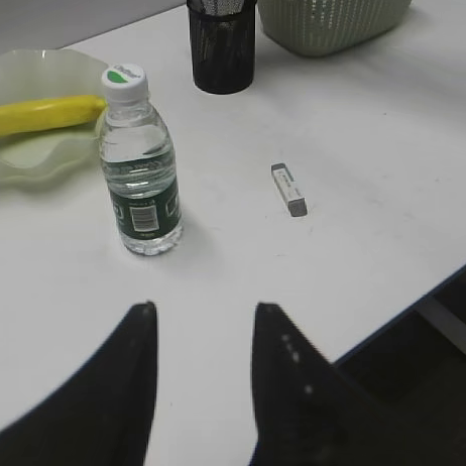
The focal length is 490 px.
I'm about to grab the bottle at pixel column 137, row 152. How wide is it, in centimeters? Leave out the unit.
5.6

